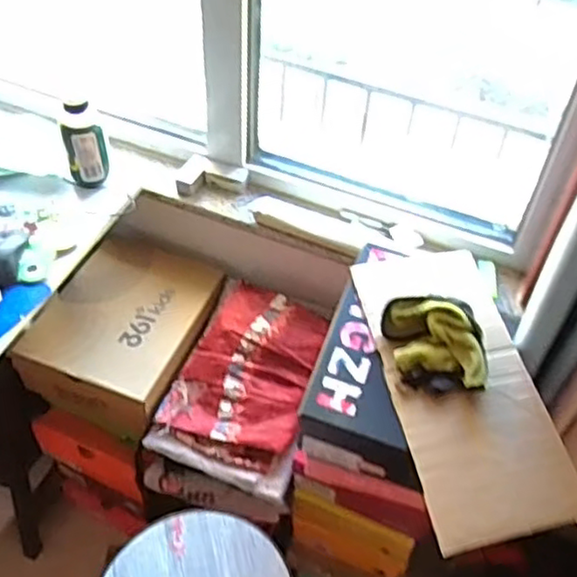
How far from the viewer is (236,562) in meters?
1.038

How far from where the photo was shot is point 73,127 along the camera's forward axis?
1.065 meters

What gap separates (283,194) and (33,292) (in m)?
0.457

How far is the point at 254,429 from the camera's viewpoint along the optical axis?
3.627 feet

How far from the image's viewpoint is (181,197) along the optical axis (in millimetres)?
1201

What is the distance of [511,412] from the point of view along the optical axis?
0.817 meters

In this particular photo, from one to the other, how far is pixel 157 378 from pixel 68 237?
0.881ft

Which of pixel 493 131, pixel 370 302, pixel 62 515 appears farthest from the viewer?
pixel 493 131

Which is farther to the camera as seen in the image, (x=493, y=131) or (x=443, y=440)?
(x=493, y=131)

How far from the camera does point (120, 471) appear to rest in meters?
1.286

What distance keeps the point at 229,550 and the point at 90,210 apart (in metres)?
0.596

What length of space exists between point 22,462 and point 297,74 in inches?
53.32

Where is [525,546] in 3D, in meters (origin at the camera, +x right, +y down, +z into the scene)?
(0.380, 0.411, 1.073)

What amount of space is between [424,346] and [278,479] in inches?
15.08

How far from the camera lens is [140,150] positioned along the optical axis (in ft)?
4.177

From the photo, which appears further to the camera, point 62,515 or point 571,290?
point 62,515

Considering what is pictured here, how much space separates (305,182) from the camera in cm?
120.4

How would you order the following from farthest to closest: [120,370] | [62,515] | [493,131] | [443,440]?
1. [493,131]
2. [62,515]
3. [120,370]
4. [443,440]

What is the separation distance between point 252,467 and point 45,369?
37.6 cm

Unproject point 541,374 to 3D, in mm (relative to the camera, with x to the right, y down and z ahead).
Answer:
(351, 120, 911)

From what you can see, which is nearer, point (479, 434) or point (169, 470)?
point (479, 434)

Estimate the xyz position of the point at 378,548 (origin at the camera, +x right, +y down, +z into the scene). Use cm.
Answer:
(15.7, 44.7, 117.5)

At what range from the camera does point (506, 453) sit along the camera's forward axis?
0.791 metres
